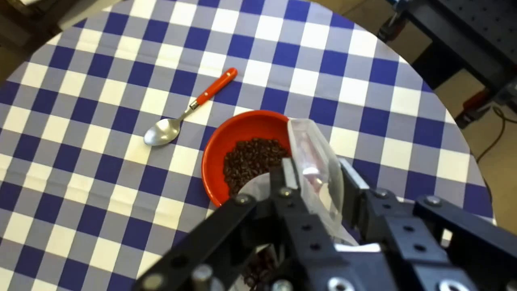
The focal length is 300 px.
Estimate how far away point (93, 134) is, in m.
0.533
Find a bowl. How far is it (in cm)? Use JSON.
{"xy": [257, 123], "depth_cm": 46.2}
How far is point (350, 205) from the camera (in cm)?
14.8
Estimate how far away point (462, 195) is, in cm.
44.3
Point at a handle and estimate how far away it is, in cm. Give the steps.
Pixel: (227, 77)
Endpoints: (197, 103), (236, 69)
Size in pixels = √((236 - 197)² + (103 - 69)²) = 52 px
Physical size ≈ 9.0 cm
Distance = focal length × physical size / size in pixels = 300 × 9.0 / 52 = 51.9 cm
